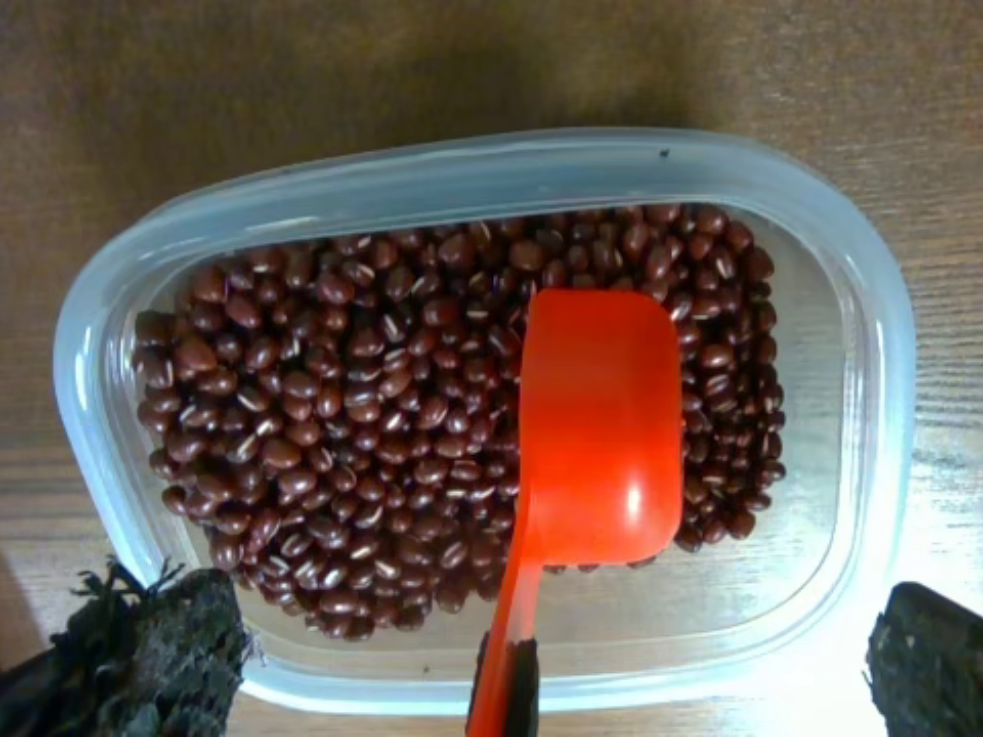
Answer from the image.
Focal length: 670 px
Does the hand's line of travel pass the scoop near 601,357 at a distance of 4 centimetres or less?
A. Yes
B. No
A
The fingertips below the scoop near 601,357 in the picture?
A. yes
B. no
A
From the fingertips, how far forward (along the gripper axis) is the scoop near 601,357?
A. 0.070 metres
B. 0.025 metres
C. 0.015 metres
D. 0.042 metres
D
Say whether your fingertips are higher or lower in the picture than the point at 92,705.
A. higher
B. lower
A
